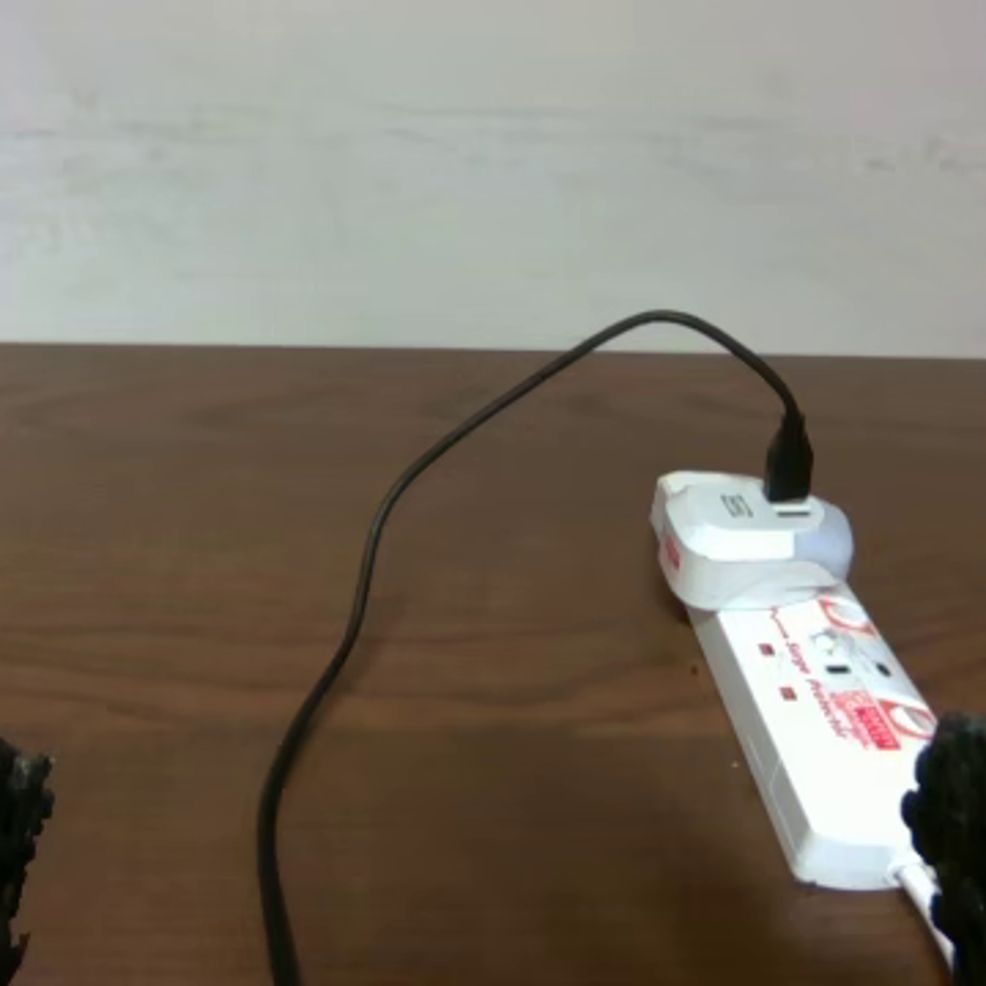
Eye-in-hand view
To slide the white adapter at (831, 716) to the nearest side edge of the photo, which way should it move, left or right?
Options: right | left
right
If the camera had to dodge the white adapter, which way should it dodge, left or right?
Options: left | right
left
